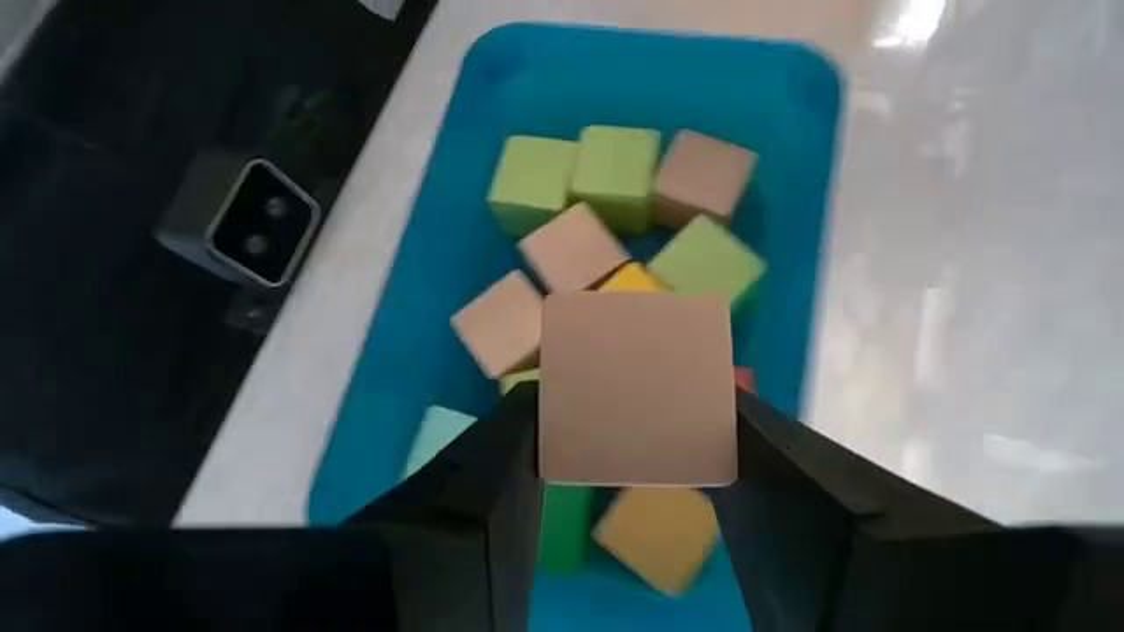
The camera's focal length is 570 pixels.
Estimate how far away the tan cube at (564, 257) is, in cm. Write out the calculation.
Physical size ~ 2.9 cm
Edges: (539, 275), (605, 229)
Size in the image = sqrt((605 - 539)**2 + (275 - 229)**2) = 80 px
Distance = focal length * physical size / size in the image = 570 * 2.9 / 80 = 20.7 cm
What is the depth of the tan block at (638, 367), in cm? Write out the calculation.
Physical size ~ 2.9 cm
Edges: (638, 292), (638, 483)
Size in the image = 483 - 292 = 191 px
Distance = focal length * physical size / size in the image = 570 * 2.9 / 191 = 8.7 cm
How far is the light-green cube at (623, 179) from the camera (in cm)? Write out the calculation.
Physical size ~ 2.9 cm
Edges: (574, 174), (652, 183)
Size in the image = sqrt((652 - 574)**2 + (183 - 174)**2) = 79 px
Distance = focal length * physical size / size in the image = 570 * 2.9 / 79 = 20.9 cm
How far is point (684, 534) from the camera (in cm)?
16.4
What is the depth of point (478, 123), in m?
0.219
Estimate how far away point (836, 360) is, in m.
0.209
